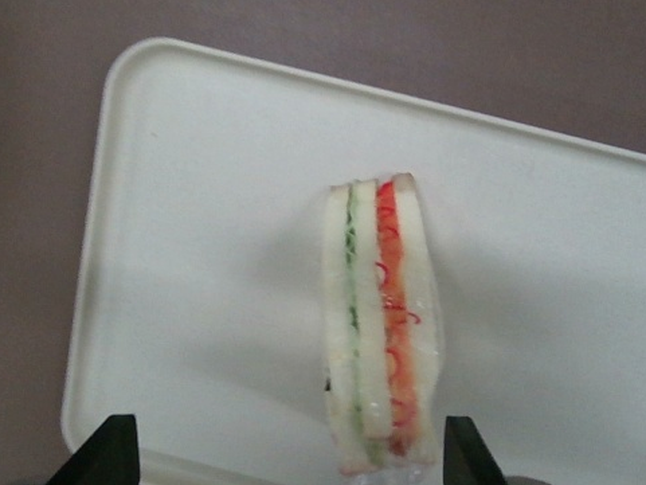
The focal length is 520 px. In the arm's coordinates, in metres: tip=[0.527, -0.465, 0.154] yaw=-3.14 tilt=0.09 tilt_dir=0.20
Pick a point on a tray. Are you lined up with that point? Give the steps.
Tray: pixel (196, 263)
Going straight down, the gripper lands at: (319, 349)
Offset right in the picture ~ -0.080 m
Offset up in the picture ~ 0.022 m
Picture right, in the arm's axes = (cos(yaw), sin(yaw)) = (cos(-3.14), sin(-3.14)) = (-1.000, -0.002)
Picture up, in the arm's axes = (-sin(yaw), cos(yaw)) = (0.002, -1.000)
Move = offset right * picture right + offset up * picture up = -0.080 * (-1.000, -0.002) + 0.022 * (0.002, -1.000) = (0.080, -0.022) m
Target = tip + move = (0.527, -0.465) + (0.080, -0.022) = (0.607, -0.487) m
Length of the move = sqrt(0.080**2 + (-0.022)**2) = 0.083 m
Lined up (within 0.02 m)? 0.083 >= 0.02, so no
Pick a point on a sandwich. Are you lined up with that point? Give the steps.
Sandwich: pixel (378, 317)
Going straight down, the gripper lands at: (319, 349)
Offset right in the picture ~ 0.026 m
Offset up in the picture ~ 0.012 m
Picture right, in the arm's axes = (cos(yaw), sin(yaw)) = (cos(-3.14), sin(-3.14)) = (-1.000, -0.002)
Picture up, in the arm's axes = (-sin(yaw), cos(yaw)) = (0.002, -1.000)
Move = offset right * picture right + offset up * picture up = 0.026 * (-1.000, -0.002) + 0.012 * (0.002, -1.000) = (-0.026, -0.012) m
Target = tip + move = (0.527, -0.465) + (-0.026, -0.012) = (0.501, -0.477) m
Length of the move = sqrt((-0.026)**2 + (-0.012)**2) = 0.029 m
Lined up (within 0.02 m)? 0.029 >= 0.02, so no
